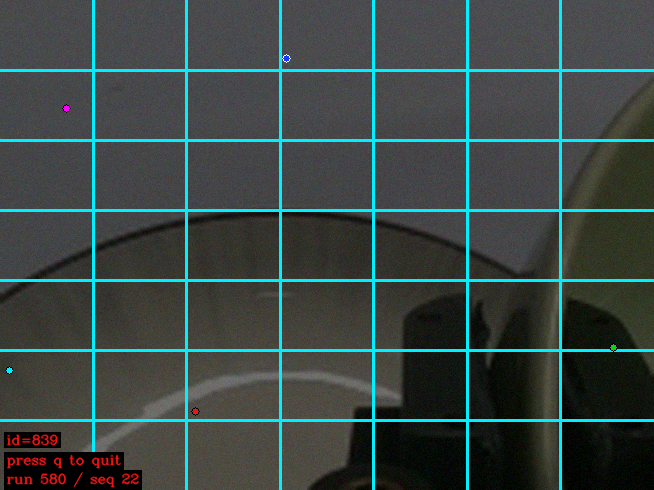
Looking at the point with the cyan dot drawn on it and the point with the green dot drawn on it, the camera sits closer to the point with the green dot drawn on it.
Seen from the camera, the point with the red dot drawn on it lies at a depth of 19.0 centimetres.
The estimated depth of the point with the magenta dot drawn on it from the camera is 23.7 centimetres.
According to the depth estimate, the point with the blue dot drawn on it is 26.0 centimetres from the camera.
